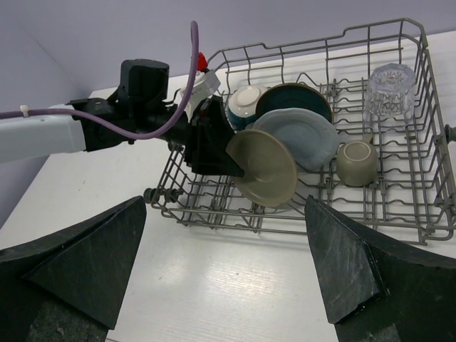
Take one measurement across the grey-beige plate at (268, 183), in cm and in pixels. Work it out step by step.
Real size ≈ 13.3 cm
Edge pixels: (254, 130), (272, 206)
Size in pixels = √((272 − 254)² + (206 − 130)²) = 78 px
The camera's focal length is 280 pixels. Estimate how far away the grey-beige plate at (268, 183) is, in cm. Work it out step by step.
Distance = focal length × real size ÷ size in pixels = 280 × 13.3 ÷ 78 = 47.7 cm
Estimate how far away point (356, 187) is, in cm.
47.0
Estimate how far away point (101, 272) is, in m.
0.103
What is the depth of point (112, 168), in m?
0.727
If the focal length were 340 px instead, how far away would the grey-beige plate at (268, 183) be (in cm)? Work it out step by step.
Distance = focal length × real size ÷ size in pixels = 340 × 13.3 ÷ 78 = 58.0 cm
